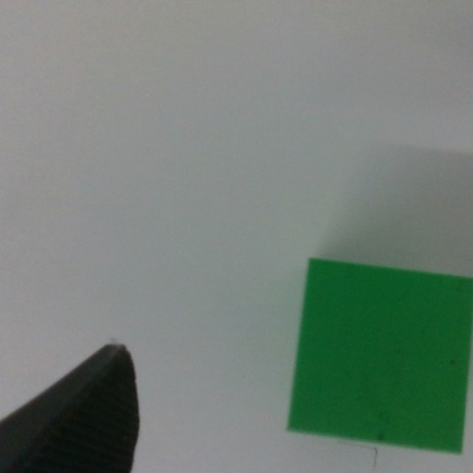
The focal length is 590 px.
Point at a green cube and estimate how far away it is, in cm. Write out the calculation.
Position in the image: (386, 317)
Opposite edges: (374, 441), (395, 270)
Span in the image = sqrt((395 - 374)^2 + (441 - 270)^2) = 172 px
Actual span ≈ 5.0 cm
Distance from the camera = focal length * actual span / span in the image = 590 * 5.0 / 172 = 17.2 cm
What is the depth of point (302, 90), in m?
0.234
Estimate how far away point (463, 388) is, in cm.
17.2
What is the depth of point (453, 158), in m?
0.229
